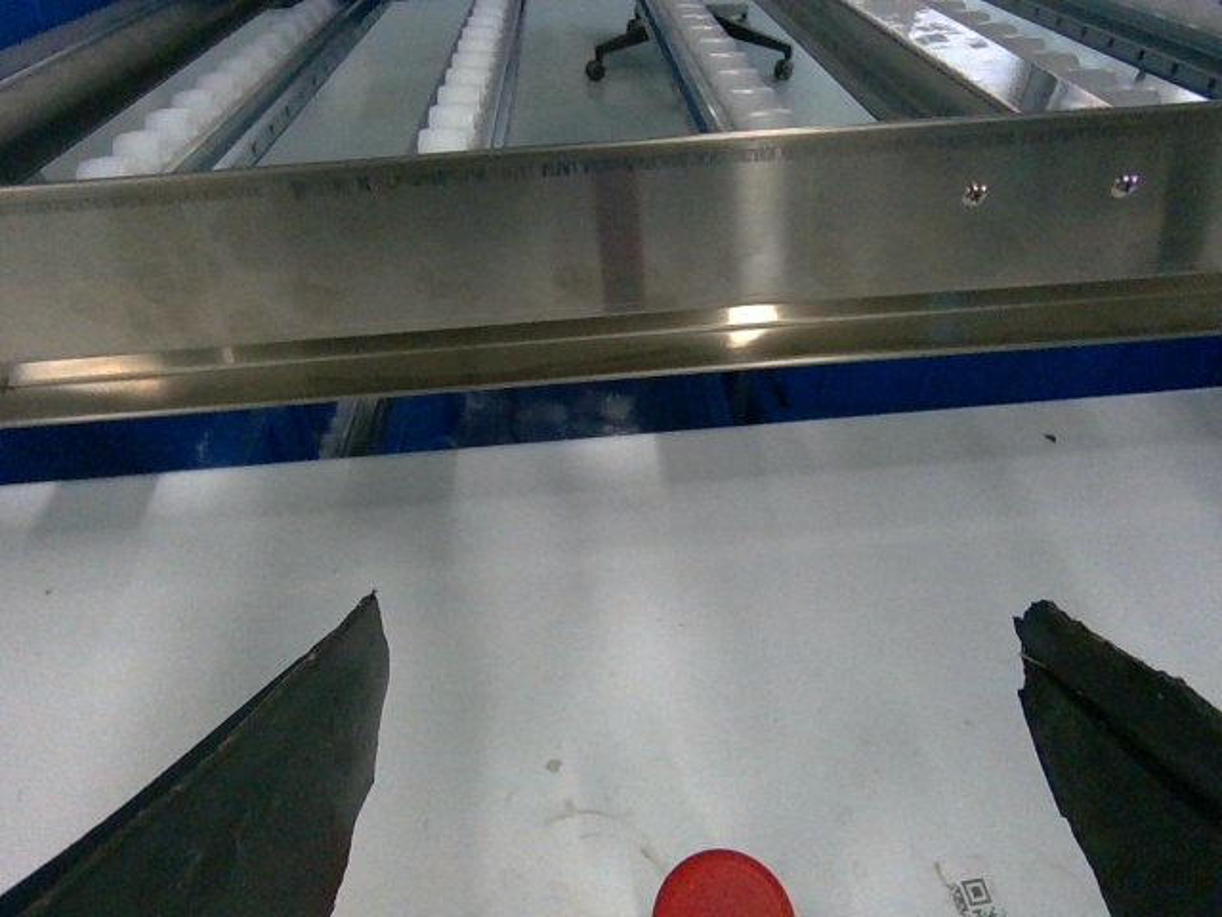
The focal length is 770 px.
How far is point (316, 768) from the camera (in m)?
0.081
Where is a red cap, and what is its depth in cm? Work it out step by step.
Pixel: (715, 883)
Edge pixels: (663, 883), (779, 883)
Size in pixels = 779 - 663 = 116 px
Actual size ≈ 3.1 cm
Distance from the camera = focal length × actual size / size in pixels = 770 × 3.1 / 116 = 20.6 cm
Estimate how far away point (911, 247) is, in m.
0.285
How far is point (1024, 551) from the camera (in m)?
0.354
